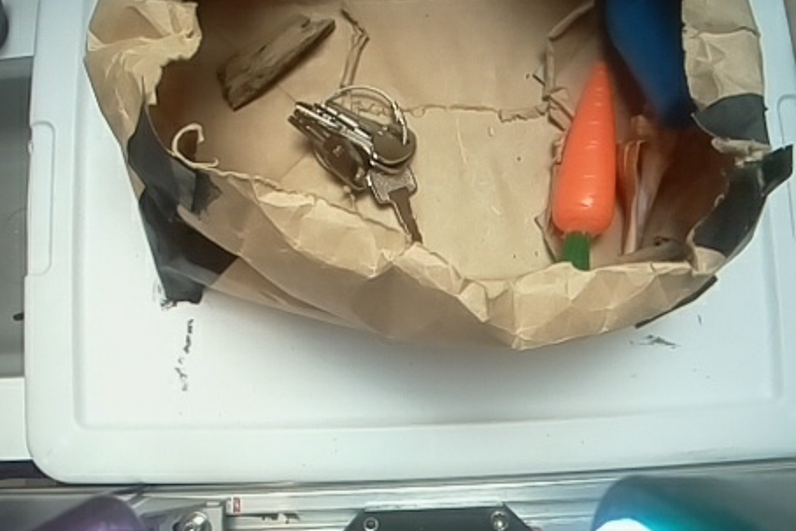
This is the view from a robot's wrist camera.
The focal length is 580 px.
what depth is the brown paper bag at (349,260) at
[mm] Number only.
187

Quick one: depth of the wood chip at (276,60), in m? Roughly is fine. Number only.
0.30

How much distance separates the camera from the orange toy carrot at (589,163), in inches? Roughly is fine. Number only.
11

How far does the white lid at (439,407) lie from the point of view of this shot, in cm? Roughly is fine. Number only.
29

